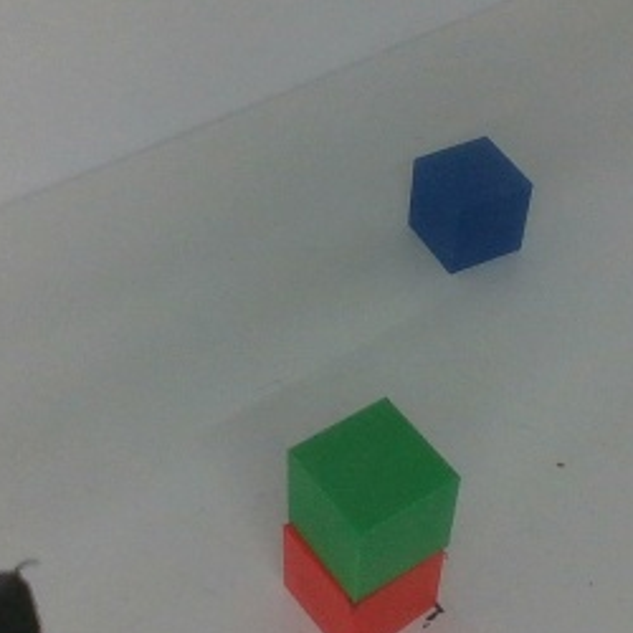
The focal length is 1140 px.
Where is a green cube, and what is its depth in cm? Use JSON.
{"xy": [373, 482], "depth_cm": 44.4}
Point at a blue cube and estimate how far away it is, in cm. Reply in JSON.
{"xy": [469, 186], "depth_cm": 63.7}
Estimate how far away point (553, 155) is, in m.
0.716
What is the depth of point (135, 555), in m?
0.539
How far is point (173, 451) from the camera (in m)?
0.577
